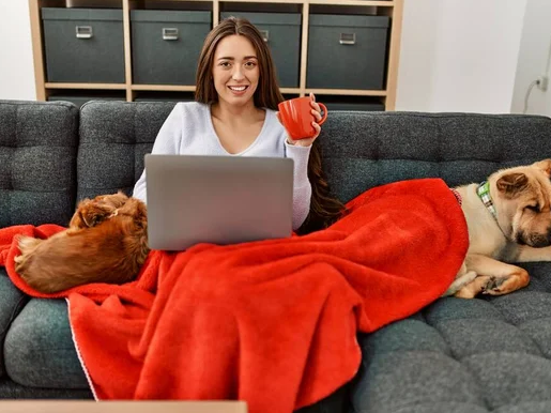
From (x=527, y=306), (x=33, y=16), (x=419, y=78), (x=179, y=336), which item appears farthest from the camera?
(x=419, y=78)

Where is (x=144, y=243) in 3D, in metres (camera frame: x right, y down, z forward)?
(-0.37, 0.11, 1.65)

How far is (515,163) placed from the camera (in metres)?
2.08

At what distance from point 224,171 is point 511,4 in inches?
108

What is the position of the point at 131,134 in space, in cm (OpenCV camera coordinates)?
(-51, -25, 203)

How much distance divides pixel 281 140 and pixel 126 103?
23.1 inches

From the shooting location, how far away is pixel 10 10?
3323 millimetres

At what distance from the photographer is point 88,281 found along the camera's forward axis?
1557mm

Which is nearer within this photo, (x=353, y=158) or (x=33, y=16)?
(x=353, y=158)

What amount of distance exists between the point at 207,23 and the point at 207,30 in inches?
1.5

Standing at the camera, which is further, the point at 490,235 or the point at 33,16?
the point at 33,16

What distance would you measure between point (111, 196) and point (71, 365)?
22.7 inches

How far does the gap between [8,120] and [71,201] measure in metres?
0.36

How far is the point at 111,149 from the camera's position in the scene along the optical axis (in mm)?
2017

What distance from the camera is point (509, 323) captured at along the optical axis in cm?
152

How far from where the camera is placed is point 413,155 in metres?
2.06

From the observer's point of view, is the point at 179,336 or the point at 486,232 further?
the point at 486,232

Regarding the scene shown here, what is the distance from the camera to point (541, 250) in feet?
6.32

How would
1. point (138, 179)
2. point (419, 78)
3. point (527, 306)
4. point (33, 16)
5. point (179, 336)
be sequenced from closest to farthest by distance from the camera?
point (179, 336) < point (527, 306) < point (138, 179) < point (33, 16) < point (419, 78)

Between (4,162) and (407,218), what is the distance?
1399 mm

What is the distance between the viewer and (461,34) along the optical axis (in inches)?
137

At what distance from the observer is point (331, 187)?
2.04 metres

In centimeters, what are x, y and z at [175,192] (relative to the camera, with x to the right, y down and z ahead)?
(-24, -4, 141)
